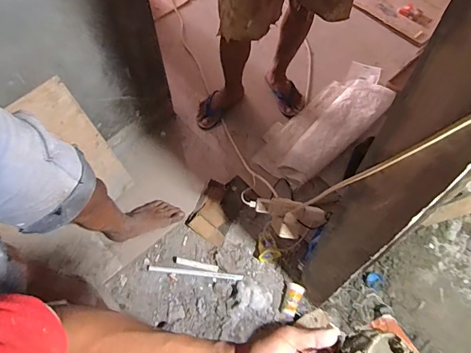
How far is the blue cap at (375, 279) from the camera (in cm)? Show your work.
Opposite edges: (366, 276), (382, 285)
Actual size ≈ 6.6 cm
Size in the image = √((382 − 366)² + (285 − 276)²) = 18 px
Focal length ≈ 390 px
Depth = focal length × actual size ÷ size in the image = 390 × 6.6 ÷ 18 = 143.0 cm
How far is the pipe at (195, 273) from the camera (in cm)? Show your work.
Opposite edges: (146, 267), (243, 278)
Actual size ≈ 32.8 cm
Size in the image = √((243 − 146)² + (278 − 267)²) = 98 px
Depth = focal length × actual size ÷ size in the image = 390 × 32.8 ÷ 98 = 130.5 cm
